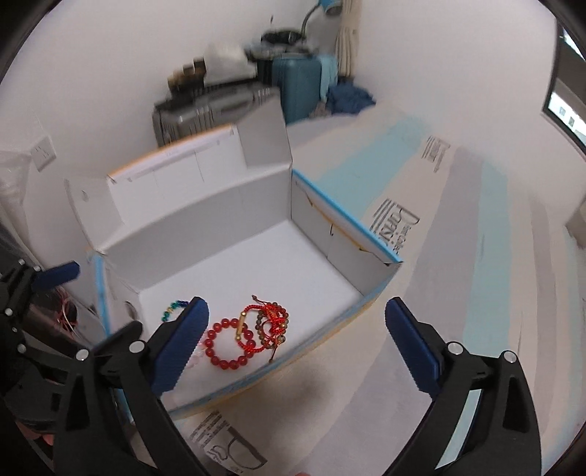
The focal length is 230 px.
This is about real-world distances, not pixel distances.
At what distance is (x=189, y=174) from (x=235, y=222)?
223 mm

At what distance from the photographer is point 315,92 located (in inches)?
33.76

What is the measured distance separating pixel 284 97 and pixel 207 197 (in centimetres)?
69.9

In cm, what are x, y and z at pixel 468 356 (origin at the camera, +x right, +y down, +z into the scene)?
(6.2, 4.3, 5.6)

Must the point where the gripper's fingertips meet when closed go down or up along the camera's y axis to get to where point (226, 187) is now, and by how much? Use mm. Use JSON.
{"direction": "up", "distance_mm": 111}

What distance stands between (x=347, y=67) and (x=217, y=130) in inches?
31.11

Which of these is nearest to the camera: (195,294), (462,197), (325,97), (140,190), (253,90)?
(195,294)

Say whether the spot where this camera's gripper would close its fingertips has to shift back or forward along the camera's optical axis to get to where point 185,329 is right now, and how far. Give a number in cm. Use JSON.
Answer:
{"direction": "back", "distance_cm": 4.4}

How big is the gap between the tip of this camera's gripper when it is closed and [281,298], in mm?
216

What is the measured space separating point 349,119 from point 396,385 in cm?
95.5

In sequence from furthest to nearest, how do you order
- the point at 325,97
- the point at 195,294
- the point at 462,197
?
1. the point at 325,97
2. the point at 462,197
3. the point at 195,294

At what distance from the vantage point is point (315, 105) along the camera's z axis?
0.906 metres

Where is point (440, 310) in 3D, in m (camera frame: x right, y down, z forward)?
(0.257, 0.131, 0.339)

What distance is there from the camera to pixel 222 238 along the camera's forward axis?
0.368 metres

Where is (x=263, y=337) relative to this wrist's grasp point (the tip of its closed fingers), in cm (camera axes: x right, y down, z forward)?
(-5.1, 10.1, 16.0)

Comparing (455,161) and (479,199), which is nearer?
(479,199)

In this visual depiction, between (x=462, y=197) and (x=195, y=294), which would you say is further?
(x=462, y=197)

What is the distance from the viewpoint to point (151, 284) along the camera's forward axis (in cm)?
32.5

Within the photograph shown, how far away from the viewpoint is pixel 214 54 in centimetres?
52.4

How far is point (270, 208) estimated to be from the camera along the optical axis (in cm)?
39.2

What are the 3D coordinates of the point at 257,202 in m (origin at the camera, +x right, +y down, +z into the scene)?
(-0.069, -0.060, 0.365)

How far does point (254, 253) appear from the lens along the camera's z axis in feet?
1.269

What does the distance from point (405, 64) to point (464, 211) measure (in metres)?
0.774

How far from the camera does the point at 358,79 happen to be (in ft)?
3.123

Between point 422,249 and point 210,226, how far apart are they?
1.382 feet

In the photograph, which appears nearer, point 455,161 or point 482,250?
point 482,250

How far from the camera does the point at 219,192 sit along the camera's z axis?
30.9 centimetres
